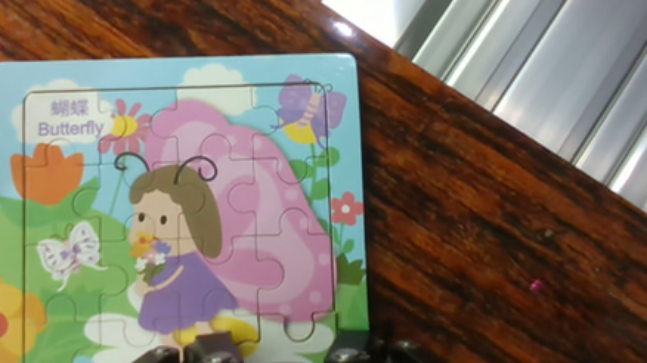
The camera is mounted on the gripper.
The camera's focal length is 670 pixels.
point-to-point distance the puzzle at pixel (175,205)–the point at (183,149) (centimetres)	2
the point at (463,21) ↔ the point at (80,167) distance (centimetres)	17
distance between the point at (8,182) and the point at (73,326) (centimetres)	6
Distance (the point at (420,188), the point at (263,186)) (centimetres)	6
